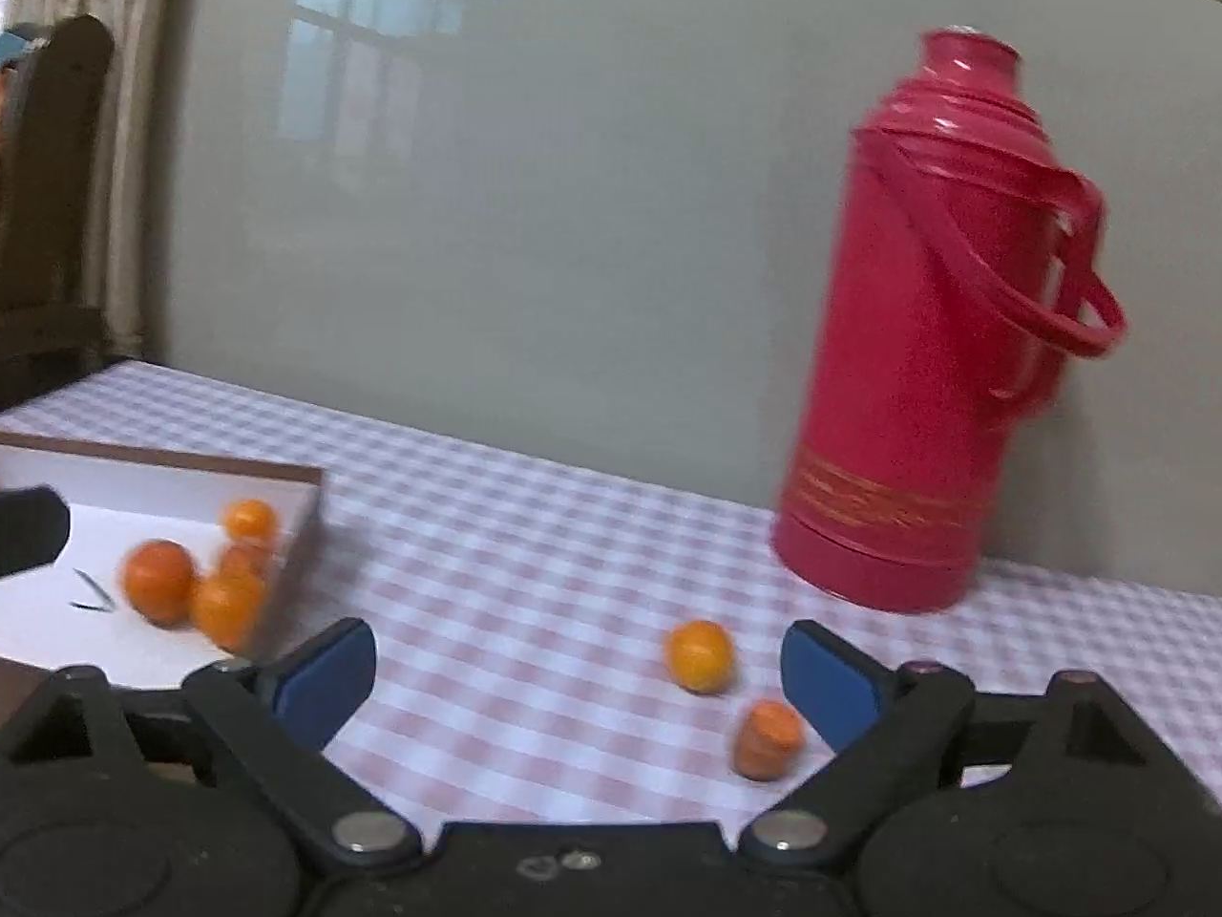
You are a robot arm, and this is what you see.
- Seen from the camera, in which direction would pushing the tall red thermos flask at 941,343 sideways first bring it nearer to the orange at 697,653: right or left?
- Left
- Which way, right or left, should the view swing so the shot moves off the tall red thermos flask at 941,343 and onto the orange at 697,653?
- Left
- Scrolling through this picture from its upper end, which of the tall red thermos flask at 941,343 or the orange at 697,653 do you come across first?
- The tall red thermos flask
